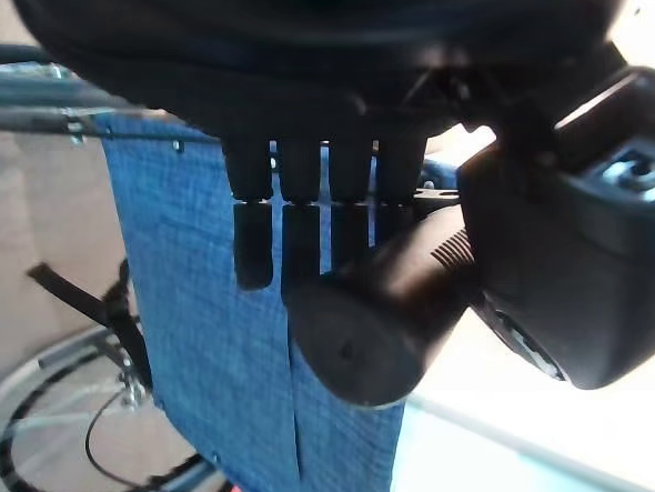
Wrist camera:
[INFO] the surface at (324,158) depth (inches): 6
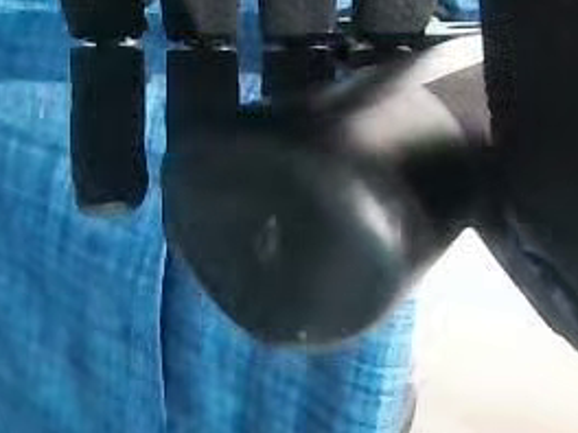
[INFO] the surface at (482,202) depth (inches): 4
